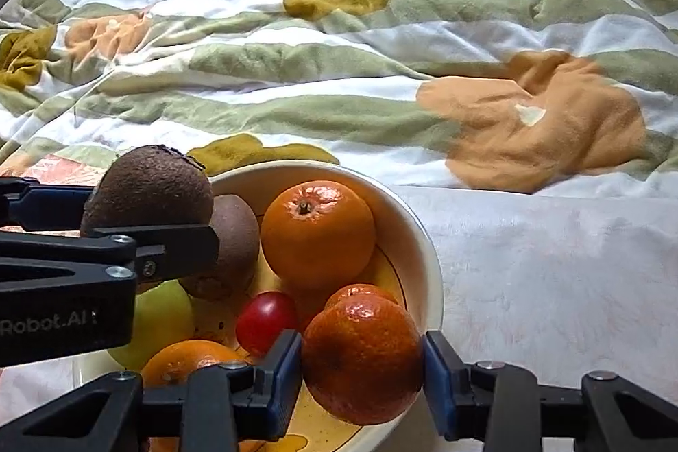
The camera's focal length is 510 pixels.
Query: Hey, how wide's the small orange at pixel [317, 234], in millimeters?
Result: ~59 millimeters
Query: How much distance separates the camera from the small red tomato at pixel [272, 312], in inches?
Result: ~9.6 inches
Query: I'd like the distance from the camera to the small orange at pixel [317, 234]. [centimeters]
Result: ~24.8 centimeters
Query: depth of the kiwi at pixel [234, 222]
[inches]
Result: ~10.9 inches
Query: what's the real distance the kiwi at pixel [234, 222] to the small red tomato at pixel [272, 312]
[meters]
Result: ~0.061 meters
